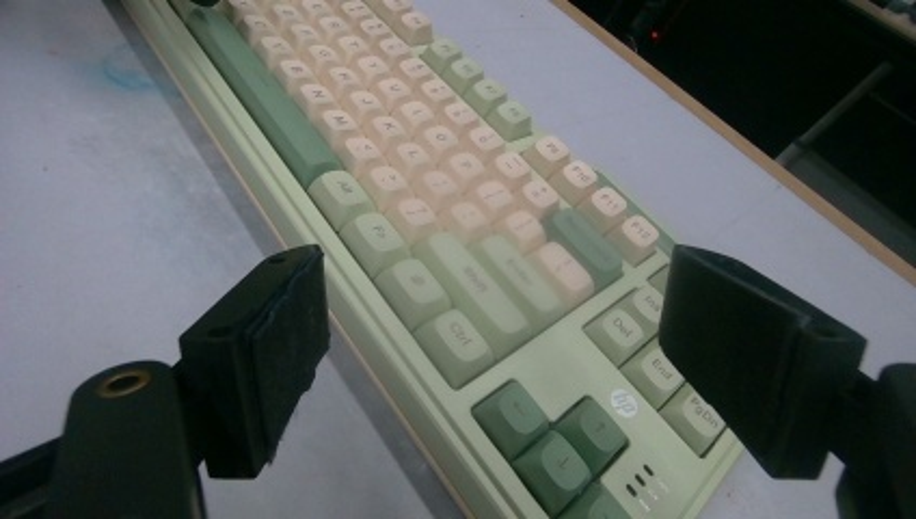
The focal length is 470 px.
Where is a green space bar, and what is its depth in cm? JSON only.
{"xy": [297, 141], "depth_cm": 18.3}
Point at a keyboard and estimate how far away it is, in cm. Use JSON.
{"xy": [497, 254], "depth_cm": 17.8}
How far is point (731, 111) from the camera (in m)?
1.568
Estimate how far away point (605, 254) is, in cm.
19.2
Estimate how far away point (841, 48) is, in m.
1.287
